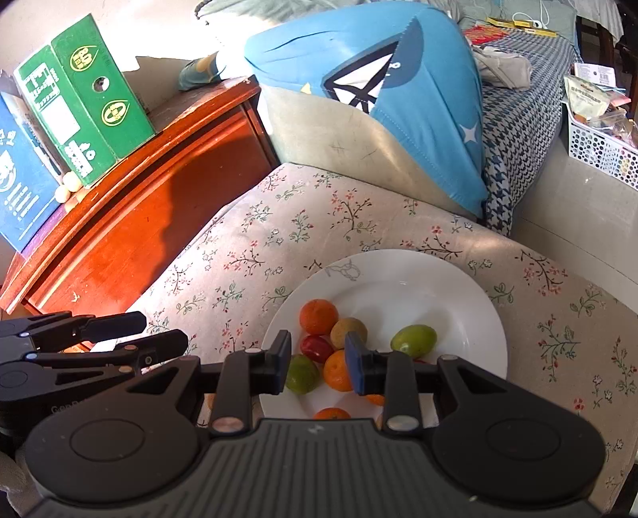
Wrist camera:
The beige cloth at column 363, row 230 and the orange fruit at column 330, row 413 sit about 19.4 cm from each other.
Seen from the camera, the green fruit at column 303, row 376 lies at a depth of 21.3 cm.
